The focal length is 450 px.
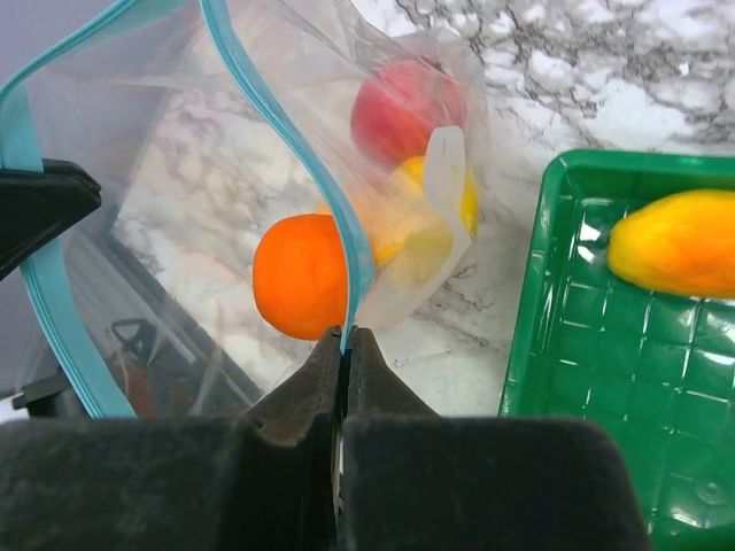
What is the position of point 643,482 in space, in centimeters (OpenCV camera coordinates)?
(17.7, 13.2, 28.8)

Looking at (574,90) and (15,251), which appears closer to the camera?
(15,251)

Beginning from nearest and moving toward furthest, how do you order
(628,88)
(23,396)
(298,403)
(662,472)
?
(298,403) < (662,472) < (628,88) < (23,396)

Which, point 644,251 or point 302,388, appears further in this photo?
point 644,251

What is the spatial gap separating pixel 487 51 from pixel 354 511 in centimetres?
38.8

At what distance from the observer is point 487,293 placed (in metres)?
0.344

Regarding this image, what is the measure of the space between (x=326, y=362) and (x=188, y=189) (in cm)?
45.8

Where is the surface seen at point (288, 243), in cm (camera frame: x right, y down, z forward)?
(-3.7, -1.6, 20.3)

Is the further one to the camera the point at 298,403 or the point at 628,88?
the point at 628,88

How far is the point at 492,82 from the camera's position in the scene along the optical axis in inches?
13.75

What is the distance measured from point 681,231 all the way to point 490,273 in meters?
0.131

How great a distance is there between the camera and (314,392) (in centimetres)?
9.0

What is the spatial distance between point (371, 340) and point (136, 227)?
1.683 ft

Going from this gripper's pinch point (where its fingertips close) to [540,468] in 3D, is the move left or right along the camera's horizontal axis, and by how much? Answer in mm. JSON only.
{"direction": "right", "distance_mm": 17}

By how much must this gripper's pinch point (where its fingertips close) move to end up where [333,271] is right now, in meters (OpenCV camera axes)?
(-0.011, -0.023, 0.056)

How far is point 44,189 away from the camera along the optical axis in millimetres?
140

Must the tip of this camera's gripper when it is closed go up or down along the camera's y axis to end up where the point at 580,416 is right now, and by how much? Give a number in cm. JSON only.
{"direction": "down", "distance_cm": 7.5}

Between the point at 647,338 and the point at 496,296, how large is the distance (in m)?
0.102

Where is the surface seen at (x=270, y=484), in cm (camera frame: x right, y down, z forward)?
(-1.0, 2.1, 4.6)

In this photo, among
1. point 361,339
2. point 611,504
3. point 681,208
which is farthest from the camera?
point 681,208

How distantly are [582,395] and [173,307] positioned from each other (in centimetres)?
42.2

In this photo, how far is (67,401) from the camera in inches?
14.18

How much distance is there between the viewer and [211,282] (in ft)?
1.577

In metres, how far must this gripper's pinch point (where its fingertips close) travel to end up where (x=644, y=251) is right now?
0.190

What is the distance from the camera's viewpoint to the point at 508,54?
34.4 centimetres

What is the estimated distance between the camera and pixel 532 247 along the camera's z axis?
0.891 feet

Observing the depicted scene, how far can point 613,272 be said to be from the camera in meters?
0.276
